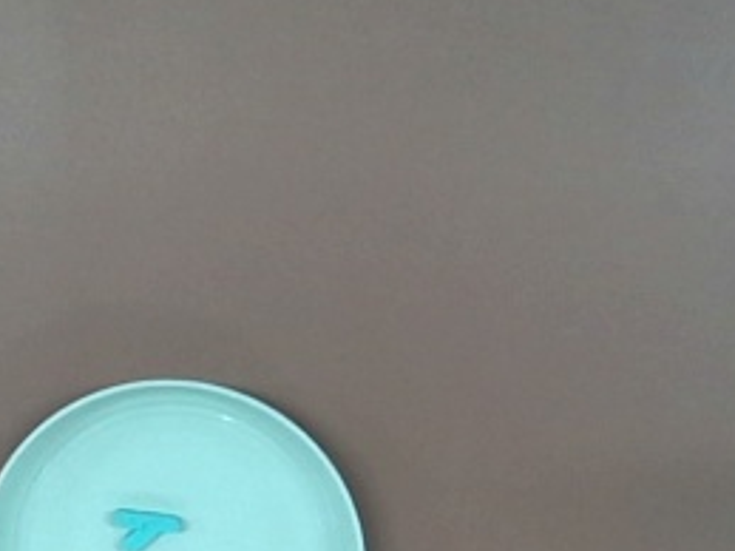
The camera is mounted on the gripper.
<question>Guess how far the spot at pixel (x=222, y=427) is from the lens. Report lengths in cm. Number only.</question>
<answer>55.4</answer>
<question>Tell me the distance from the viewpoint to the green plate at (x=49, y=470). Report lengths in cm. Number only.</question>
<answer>54.7</answer>
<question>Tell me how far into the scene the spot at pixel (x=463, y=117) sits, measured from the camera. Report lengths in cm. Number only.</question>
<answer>56.2</answer>
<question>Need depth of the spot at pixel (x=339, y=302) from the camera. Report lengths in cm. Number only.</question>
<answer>56.2</answer>
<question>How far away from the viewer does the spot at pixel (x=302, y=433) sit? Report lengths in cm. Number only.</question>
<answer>54.0</answer>
